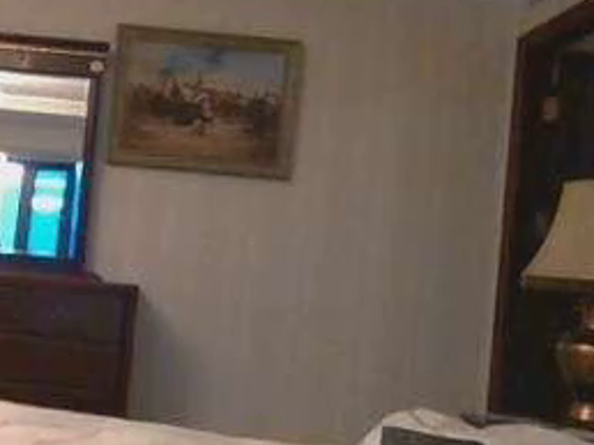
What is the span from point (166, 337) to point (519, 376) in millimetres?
1439

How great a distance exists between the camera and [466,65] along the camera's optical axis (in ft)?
13.614

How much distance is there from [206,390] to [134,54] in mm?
1465

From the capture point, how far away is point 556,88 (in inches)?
158.52

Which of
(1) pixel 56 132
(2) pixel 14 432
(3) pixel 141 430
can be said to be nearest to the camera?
(2) pixel 14 432

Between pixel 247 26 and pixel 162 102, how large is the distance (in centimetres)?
49.7

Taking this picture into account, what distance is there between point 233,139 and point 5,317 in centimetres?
126.8

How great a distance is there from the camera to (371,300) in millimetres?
4007

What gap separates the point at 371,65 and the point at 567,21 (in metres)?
0.791

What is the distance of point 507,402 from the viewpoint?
388.6 cm

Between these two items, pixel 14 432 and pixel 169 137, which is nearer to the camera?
pixel 14 432

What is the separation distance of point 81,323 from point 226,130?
1112mm

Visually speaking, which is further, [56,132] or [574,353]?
[56,132]

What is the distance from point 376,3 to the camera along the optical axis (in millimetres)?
4084

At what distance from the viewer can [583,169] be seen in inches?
148.50

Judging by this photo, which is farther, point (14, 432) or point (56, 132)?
point (56, 132)

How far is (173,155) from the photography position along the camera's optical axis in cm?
386.5

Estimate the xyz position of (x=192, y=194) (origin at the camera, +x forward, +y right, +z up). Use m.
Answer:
(3.878, -0.454, 0.119)

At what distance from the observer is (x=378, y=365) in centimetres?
399.6

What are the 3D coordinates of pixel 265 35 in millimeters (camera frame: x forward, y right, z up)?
(3978, -146, 804)

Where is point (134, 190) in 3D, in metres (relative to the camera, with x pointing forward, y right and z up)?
(3.830, -0.695, 0.138)

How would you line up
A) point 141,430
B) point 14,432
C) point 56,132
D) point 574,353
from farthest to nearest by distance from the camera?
1. point 56,132
2. point 574,353
3. point 141,430
4. point 14,432

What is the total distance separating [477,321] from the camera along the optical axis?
4.092 metres
